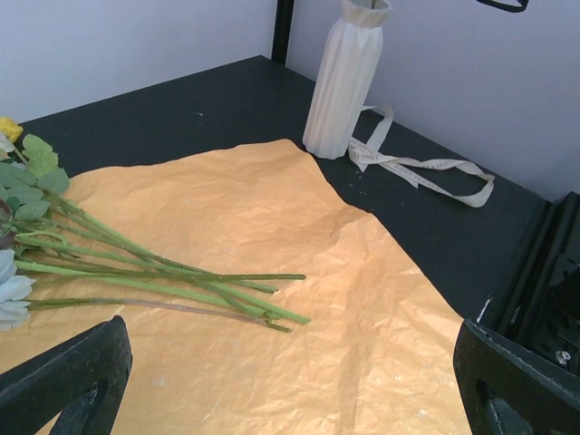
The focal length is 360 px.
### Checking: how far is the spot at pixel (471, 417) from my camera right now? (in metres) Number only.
0.086

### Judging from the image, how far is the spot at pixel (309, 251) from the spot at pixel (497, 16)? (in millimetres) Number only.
534

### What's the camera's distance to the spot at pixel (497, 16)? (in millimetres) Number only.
605

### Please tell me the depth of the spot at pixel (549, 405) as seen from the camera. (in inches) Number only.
2.4

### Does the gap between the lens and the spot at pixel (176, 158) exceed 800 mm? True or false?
false

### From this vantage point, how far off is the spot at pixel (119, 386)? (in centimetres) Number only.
9.1

